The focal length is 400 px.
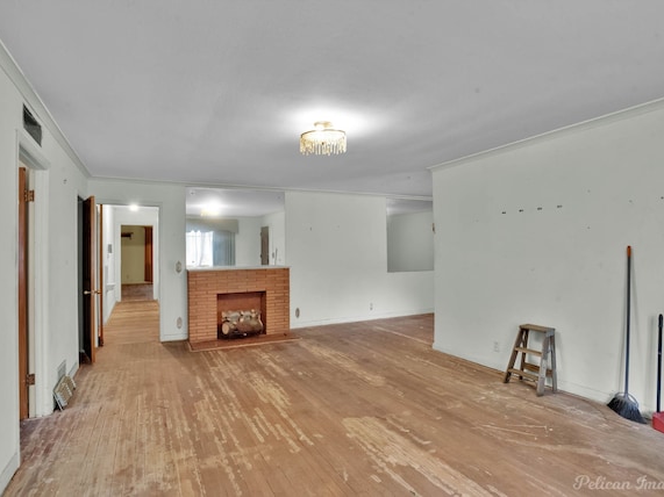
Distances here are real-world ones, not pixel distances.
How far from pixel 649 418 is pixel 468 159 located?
116 inches

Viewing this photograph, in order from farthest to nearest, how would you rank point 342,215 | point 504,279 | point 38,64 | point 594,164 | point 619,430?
point 342,215 > point 504,279 > point 594,164 > point 619,430 > point 38,64

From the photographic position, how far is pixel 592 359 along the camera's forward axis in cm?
344

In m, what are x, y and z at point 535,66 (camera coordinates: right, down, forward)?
(1.19, -1.07, 2.32)

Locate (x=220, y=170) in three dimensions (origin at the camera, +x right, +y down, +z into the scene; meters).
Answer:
(-1.46, -1.02, 5.15)

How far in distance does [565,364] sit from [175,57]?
156 inches

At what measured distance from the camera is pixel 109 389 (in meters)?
3.76

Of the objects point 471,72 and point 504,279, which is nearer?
point 471,72

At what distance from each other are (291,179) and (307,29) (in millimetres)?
3983

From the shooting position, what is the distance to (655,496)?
2.10 m

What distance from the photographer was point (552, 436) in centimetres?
279

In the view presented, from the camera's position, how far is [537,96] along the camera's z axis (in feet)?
9.16

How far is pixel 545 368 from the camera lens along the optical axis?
3598 millimetres

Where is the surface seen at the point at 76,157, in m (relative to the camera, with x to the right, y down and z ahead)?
(-2.79, -1.00, 4.30)

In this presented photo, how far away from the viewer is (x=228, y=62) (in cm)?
221

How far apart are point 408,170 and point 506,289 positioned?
1.99 meters

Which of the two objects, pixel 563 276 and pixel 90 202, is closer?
pixel 563 276

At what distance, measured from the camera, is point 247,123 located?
130 inches

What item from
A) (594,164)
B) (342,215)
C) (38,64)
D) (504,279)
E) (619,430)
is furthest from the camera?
(342,215)

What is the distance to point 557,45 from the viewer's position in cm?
207

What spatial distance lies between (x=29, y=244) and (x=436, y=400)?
3.54 metres

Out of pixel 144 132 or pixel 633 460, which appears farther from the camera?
pixel 144 132

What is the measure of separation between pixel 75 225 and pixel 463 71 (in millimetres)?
4087
